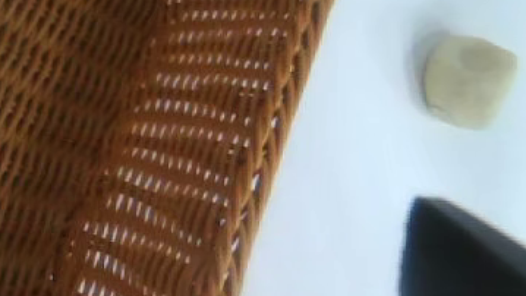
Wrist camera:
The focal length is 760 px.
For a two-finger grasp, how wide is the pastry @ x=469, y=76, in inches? 2.0 in
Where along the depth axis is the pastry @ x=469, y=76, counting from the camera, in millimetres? 480 mm
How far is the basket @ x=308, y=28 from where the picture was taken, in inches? 11.5 in
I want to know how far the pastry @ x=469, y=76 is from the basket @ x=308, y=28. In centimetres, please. 23.0 cm
